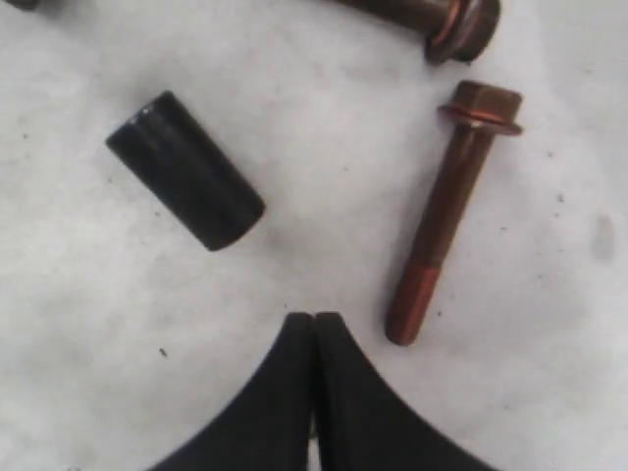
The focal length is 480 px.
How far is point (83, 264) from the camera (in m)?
0.127
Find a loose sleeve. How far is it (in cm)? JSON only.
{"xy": [184, 169], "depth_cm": 10.9}
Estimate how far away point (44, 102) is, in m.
0.111
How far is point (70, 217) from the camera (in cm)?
12.2
